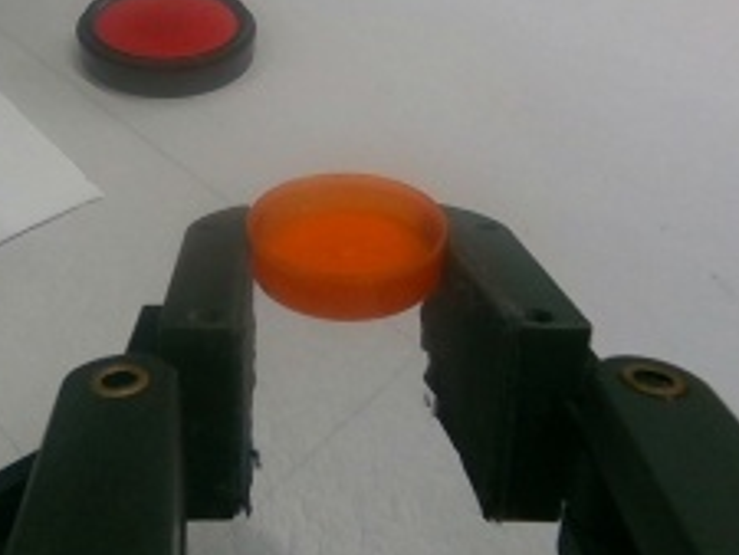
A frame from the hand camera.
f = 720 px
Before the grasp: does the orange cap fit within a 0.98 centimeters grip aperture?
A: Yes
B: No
B
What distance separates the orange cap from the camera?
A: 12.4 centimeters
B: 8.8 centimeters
B
